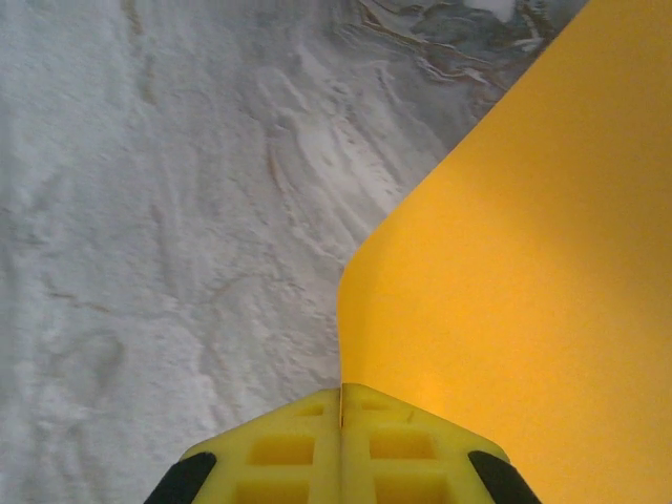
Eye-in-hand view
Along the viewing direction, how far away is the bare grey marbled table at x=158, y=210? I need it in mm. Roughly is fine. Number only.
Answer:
181
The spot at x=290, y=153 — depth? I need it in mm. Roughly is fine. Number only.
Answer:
170
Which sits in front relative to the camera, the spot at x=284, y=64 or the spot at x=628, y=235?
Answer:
spot at x=628, y=235
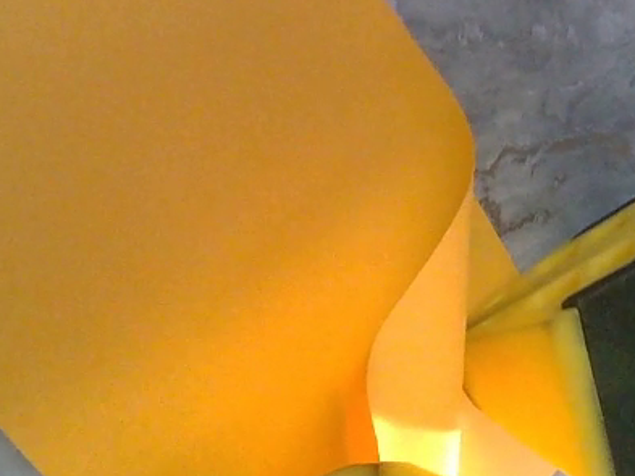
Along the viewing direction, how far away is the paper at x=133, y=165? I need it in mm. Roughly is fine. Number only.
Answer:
108
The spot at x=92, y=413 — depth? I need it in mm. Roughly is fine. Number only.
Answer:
102
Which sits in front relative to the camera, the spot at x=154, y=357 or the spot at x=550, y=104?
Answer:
spot at x=154, y=357
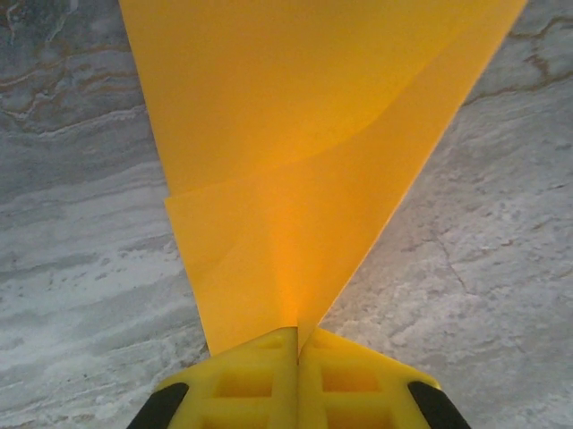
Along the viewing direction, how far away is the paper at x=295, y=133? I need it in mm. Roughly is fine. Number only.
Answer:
98
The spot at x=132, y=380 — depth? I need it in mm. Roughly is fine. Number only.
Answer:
96
